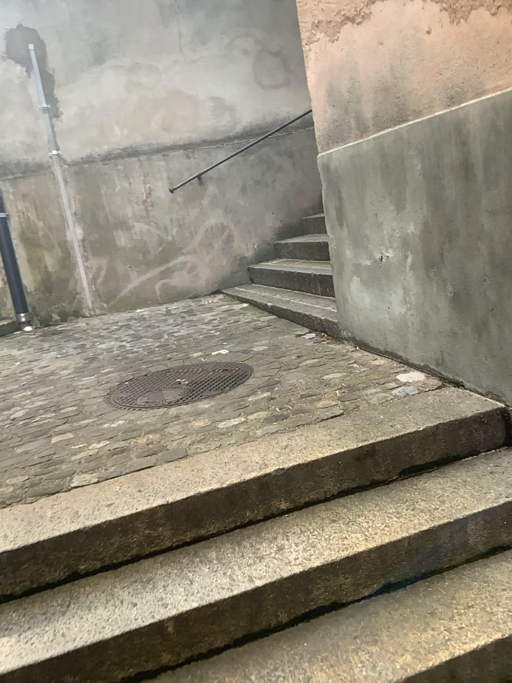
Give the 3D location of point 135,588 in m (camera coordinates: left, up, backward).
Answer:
(0.33, -0.68, -1.78)

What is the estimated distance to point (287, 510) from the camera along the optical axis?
206 cm

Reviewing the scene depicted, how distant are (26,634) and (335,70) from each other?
2.48 meters

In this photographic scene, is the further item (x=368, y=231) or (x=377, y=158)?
(x=368, y=231)

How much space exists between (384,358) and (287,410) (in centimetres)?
72

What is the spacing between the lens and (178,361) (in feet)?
11.9

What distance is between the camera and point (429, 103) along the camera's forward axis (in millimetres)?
2292

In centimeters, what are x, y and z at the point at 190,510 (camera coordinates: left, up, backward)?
(20, -51, -197)

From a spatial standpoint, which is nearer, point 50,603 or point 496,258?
point 50,603

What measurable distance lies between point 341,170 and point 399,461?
1.48m

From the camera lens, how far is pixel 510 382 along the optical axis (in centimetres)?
223

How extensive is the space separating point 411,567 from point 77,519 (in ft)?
3.23

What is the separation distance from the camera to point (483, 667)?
5.29ft

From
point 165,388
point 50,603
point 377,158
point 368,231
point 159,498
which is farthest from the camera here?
point 165,388

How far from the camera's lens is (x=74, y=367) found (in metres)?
3.90

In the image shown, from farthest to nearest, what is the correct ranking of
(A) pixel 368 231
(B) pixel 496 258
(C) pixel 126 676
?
1. (A) pixel 368 231
2. (B) pixel 496 258
3. (C) pixel 126 676

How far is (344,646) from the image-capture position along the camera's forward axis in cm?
165

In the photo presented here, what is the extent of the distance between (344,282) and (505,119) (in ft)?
4.74

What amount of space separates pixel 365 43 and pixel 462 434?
159 cm

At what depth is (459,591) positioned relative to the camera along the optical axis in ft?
5.86

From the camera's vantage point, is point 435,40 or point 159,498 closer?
point 159,498

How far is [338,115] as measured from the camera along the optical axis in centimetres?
292

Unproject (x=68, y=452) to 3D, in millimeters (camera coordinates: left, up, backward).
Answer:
(712, -422, -2460)
